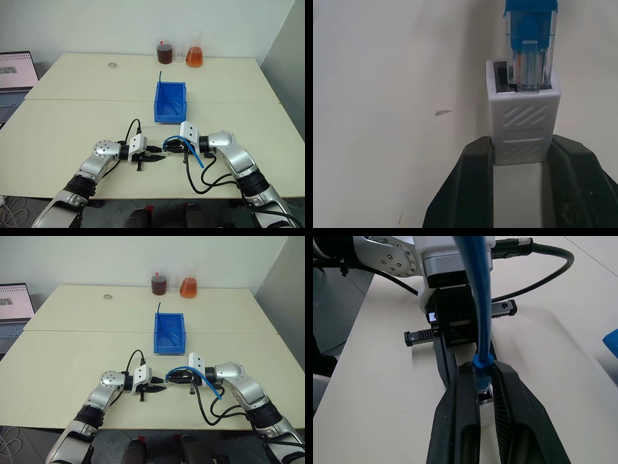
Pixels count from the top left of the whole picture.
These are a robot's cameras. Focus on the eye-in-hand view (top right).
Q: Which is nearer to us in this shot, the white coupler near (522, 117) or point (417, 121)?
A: white coupler near (522, 117)
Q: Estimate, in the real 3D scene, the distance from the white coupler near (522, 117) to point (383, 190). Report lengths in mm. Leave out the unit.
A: 55
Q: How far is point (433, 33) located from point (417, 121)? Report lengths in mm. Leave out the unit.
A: 64
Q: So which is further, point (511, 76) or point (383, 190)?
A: point (383, 190)
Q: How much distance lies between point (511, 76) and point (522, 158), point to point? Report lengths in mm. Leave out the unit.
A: 31
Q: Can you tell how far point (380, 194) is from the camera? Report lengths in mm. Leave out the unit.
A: 101
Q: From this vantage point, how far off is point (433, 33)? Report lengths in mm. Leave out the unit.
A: 162
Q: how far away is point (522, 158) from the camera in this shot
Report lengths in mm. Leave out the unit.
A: 95
